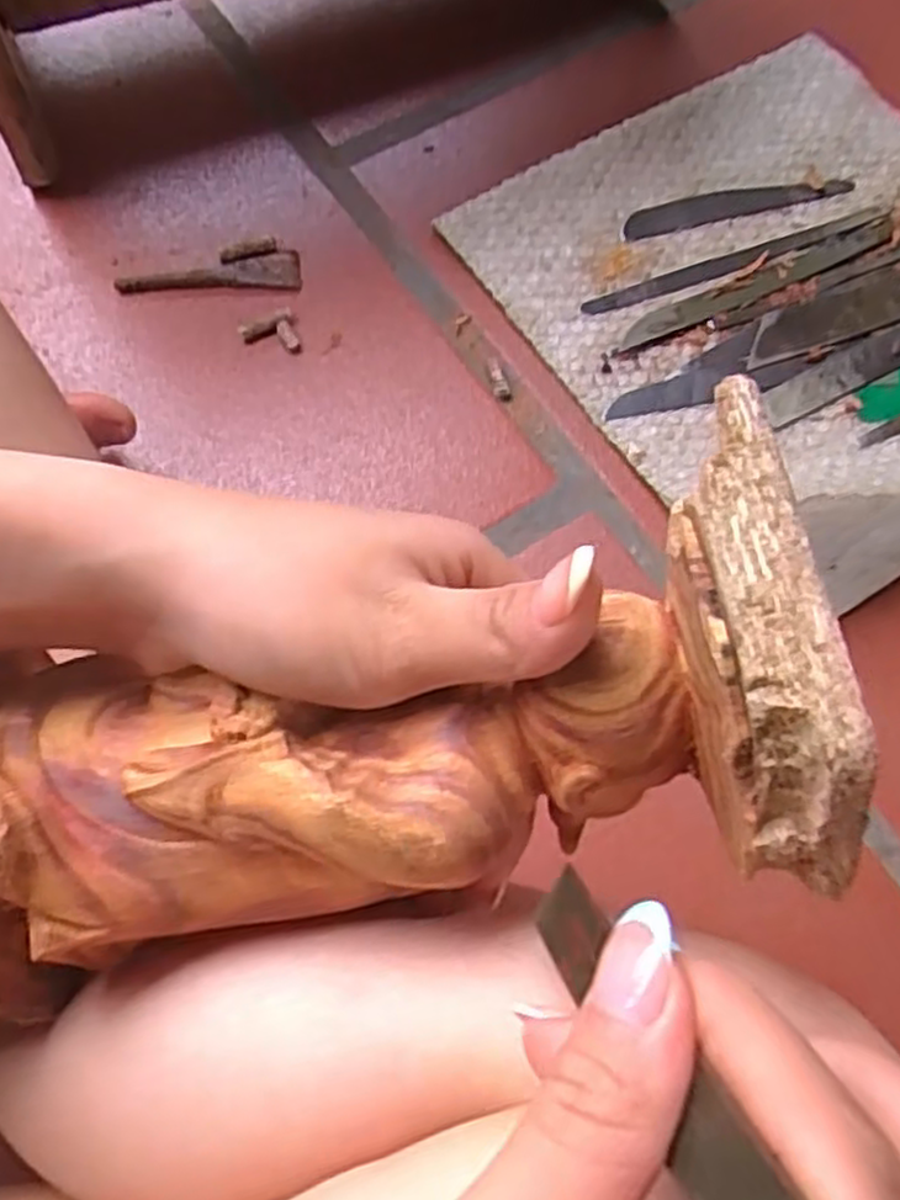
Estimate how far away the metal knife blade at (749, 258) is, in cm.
50.3
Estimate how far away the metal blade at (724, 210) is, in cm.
51.6
